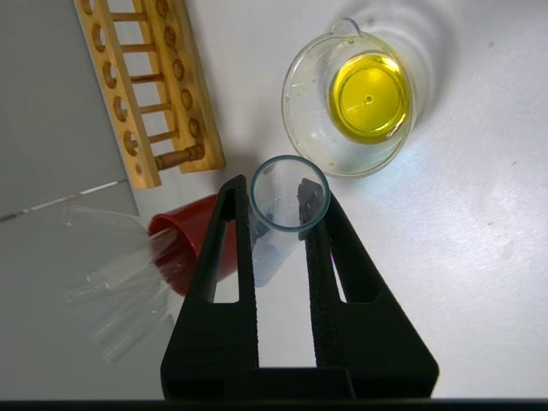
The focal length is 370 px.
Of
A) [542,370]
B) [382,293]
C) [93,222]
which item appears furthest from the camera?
[93,222]

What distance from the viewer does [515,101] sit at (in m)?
0.205

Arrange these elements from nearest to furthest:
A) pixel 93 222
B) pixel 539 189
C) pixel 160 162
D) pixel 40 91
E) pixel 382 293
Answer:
pixel 382 293 < pixel 539 189 < pixel 160 162 < pixel 40 91 < pixel 93 222

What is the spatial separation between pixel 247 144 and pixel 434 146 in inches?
6.43

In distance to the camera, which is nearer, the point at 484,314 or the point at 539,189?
the point at 539,189

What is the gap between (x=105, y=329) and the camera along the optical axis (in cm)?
49.6

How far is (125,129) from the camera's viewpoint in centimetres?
30.6

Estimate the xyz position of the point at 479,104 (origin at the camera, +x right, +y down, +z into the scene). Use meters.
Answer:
(0.115, -0.057, 0.216)

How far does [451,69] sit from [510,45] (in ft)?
0.095

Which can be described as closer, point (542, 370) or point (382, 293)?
point (382, 293)

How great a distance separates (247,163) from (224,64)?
0.092m

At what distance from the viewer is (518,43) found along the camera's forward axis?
196 millimetres

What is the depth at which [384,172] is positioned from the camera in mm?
267

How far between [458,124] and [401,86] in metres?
0.041

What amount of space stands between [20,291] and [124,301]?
0.138 metres

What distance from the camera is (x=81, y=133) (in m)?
0.466

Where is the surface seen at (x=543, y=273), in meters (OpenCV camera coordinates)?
(0.155, 0.039, 0.225)

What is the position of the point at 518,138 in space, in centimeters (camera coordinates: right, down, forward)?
(13.3, -3.7, 21.0)

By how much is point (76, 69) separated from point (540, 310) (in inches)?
20.96

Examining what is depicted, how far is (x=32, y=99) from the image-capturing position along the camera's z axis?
421 millimetres

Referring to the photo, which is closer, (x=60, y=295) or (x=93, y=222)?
(x=60, y=295)

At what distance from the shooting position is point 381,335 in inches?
2.97

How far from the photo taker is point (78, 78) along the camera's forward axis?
1.510 feet
